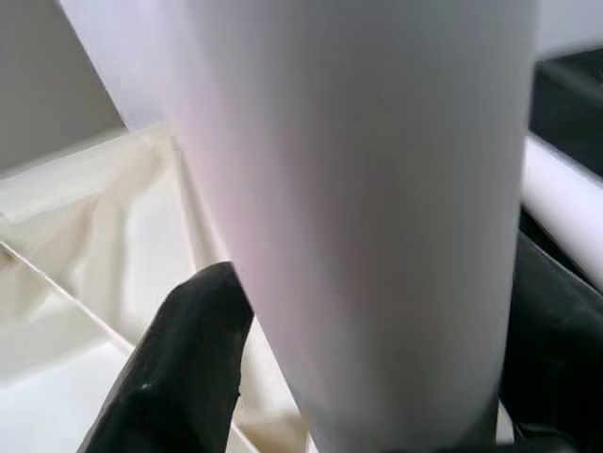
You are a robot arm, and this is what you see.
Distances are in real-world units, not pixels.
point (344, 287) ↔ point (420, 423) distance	0.025 m.
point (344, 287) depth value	0.058 m.
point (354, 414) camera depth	0.062 m.
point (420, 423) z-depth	0.060 m.
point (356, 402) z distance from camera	0.061 m.
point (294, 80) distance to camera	0.045 m.
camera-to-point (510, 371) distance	0.061 m.
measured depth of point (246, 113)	0.048 m.
